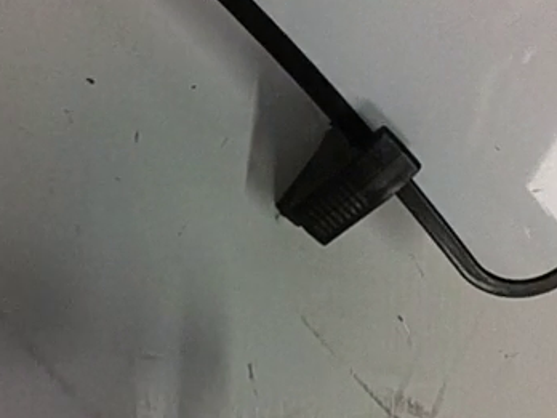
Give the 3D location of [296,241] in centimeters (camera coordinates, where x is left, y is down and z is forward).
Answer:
(-0.5, 0.9, 14.8)

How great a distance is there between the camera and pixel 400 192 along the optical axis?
13.3cm

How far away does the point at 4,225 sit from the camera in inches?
4.31

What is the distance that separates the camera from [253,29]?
0.390ft

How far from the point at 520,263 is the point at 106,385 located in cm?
10.9

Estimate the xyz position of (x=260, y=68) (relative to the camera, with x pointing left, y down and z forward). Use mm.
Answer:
(5, -39, 149)

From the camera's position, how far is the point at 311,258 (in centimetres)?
15.0

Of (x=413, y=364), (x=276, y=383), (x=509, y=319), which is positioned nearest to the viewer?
(x=276, y=383)

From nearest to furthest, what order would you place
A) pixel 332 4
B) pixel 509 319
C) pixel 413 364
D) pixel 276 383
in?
pixel 332 4, pixel 276 383, pixel 413 364, pixel 509 319

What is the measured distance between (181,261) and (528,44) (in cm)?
9.5

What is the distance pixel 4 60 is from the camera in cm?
11.3

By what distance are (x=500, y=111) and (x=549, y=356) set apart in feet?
0.47

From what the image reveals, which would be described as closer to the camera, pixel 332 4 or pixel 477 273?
pixel 332 4

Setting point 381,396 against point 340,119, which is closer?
point 340,119

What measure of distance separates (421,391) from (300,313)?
55 millimetres

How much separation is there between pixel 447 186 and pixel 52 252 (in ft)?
0.31

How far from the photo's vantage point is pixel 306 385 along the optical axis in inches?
5.69

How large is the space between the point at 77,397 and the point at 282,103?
9.5cm

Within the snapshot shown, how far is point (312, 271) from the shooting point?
0.15m

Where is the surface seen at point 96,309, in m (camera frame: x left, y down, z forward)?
(0.041, 0.023, 0.118)

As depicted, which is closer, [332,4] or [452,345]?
[332,4]

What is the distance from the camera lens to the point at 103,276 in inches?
4.72

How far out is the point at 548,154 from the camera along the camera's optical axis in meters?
0.12
